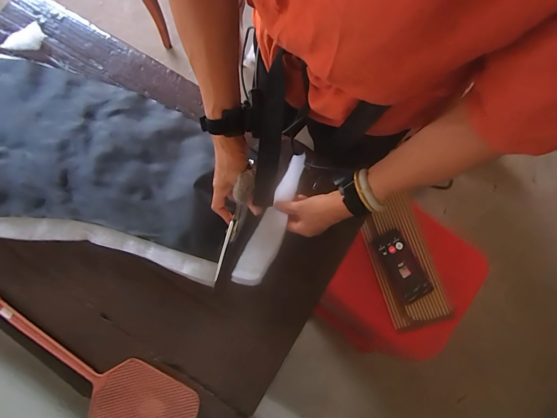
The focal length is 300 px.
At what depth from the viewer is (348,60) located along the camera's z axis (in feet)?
0.801

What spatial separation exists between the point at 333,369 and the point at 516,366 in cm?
67.8

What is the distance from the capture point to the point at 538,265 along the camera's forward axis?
4.098ft

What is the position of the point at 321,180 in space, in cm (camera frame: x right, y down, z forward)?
(8.3, -5.5, 57.2)

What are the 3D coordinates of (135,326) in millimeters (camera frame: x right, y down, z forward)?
(-239, 196, 499)

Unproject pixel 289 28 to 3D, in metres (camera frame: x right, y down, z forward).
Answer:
(0.010, -0.166, 0.276)

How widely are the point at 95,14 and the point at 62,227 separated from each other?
1.532 metres

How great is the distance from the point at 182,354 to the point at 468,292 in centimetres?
62.0

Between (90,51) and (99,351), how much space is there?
1.948ft

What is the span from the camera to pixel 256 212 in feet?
1.542

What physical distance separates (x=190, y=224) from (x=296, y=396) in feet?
3.292

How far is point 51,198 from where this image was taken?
519 millimetres

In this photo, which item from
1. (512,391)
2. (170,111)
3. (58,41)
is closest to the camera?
(170,111)

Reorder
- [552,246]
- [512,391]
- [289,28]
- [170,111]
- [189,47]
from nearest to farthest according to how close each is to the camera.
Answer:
[289,28]
[189,47]
[170,111]
[512,391]
[552,246]

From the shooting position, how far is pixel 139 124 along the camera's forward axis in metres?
0.566

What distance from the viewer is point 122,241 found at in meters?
0.503

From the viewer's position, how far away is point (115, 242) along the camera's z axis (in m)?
0.505

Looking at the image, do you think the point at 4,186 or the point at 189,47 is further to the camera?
the point at 4,186

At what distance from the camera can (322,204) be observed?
459 mm

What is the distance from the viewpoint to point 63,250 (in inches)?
20.36

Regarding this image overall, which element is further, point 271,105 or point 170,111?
point 170,111

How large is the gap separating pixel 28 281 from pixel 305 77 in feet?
1.797

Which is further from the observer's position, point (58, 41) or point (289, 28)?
point (58, 41)
